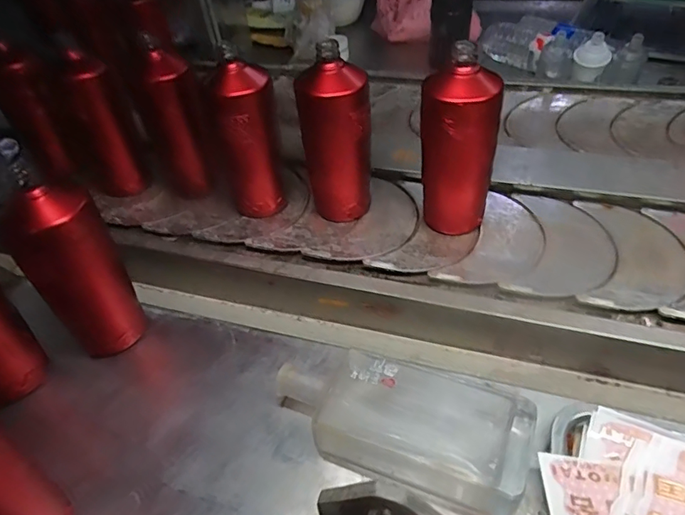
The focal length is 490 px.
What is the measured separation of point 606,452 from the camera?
1.339 feet

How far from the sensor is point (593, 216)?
23.84 inches

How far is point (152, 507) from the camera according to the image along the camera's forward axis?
412 mm

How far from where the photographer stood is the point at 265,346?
533 mm

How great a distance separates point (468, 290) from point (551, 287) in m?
0.088

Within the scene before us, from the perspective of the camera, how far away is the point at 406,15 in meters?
1.086

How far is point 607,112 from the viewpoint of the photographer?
2.556 ft

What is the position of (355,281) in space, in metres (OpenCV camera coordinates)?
(0.015, 0.026, 0.542)

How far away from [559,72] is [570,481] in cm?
72.5

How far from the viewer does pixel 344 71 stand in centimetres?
53.5

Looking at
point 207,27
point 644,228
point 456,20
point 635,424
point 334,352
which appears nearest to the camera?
point 635,424

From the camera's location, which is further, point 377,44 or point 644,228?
point 377,44

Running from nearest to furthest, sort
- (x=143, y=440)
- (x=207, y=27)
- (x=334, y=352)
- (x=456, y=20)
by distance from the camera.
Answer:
(x=143, y=440) < (x=334, y=352) < (x=456, y=20) < (x=207, y=27)

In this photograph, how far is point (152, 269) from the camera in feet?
2.008

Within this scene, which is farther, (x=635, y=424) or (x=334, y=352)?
(x=334, y=352)

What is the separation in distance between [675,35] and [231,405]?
1139mm

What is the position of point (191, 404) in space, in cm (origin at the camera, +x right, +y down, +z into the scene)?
(-15.2, 14.7, 48.7)

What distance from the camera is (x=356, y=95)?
533mm

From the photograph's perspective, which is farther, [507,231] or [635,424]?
[507,231]

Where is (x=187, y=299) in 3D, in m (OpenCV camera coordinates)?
(-0.208, 0.056, 0.654)

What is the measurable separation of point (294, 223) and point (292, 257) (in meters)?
0.061

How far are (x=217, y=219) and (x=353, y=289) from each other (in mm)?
261

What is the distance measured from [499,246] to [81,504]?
1.615 feet
